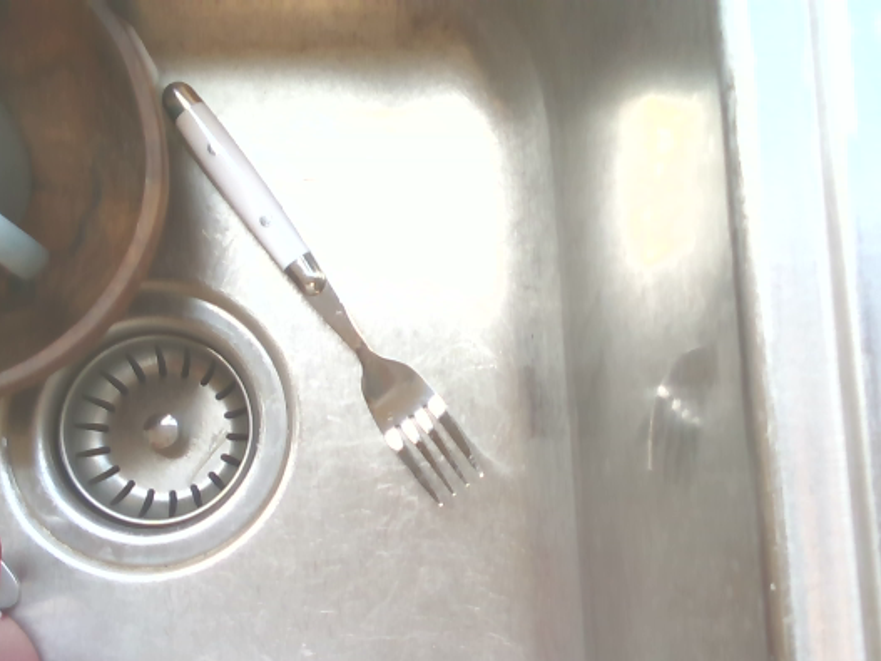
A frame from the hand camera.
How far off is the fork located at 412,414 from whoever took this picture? 40.5 centimeters
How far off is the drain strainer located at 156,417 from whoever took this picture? 41.0 centimeters
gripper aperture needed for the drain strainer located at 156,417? 7.6 centimeters
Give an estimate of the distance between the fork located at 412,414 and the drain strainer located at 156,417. 10.3 centimeters
